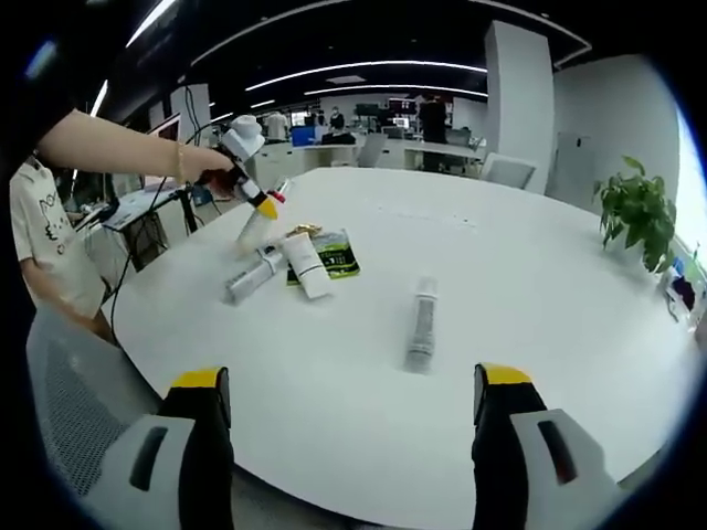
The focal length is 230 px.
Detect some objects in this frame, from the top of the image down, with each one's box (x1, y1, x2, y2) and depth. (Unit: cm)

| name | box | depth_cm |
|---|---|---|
| computer monitor | [388, 98, 416, 115] | 422.9 |
| computer monitor | [355, 104, 380, 117] | 469.9 |
| computer monitor | [291, 110, 309, 127] | 505.6 |
| gray mesh chair | [381, 126, 404, 139] | 360.1 |
| gray mesh chair | [445, 129, 472, 147] | 325.4 |
| white office chair | [358, 134, 388, 168] | 203.4 |
| white office chair | [479, 152, 537, 190] | 97.2 |
| green snack packet | [286, 229, 360, 285] | 43.2 |
| white squeeze tube | [281, 233, 331, 299] | 35.2 |
| white squeeze tube | [407, 276, 437, 371] | 21.9 |

